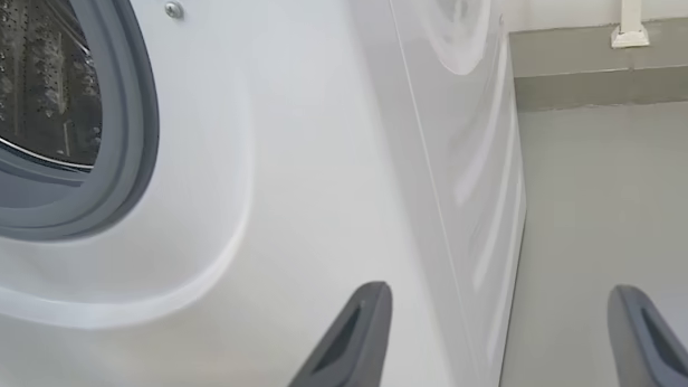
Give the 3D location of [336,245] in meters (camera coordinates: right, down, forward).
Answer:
(-0.003, 0.031, 0.345)

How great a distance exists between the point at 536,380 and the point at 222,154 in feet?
1.28

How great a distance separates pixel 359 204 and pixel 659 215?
553 mm

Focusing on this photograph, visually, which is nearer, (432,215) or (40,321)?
(432,215)

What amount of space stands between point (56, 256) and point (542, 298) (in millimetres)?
478

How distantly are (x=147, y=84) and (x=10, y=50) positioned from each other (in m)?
0.44

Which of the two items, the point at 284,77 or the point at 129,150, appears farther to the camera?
the point at 129,150

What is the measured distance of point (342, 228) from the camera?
33.5 cm

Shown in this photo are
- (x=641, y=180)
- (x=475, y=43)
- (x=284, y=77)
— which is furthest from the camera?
(x=641, y=180)

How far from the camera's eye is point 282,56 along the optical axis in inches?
11.04

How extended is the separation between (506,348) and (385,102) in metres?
0.40

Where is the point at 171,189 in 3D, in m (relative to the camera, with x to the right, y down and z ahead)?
(-0.106, -0.002, 0.390)

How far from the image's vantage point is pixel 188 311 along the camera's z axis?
1.429 feet

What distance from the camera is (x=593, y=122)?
3.064 ft

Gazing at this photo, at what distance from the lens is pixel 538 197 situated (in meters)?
0.79

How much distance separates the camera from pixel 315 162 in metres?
0.31

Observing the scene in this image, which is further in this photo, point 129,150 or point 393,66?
point 129,150

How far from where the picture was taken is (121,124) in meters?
0.36

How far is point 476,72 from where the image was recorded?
1.511 ft

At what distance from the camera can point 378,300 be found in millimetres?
98

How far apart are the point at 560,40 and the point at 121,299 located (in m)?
0.94

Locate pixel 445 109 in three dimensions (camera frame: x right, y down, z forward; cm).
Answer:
(6.9, -5.8, 37.9)

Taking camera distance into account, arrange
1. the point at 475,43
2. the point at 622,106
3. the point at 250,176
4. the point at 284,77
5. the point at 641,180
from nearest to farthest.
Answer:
the point at 284,77, the point at 250,176, the point at 475,43, the point at 641,180, the point at 622,106
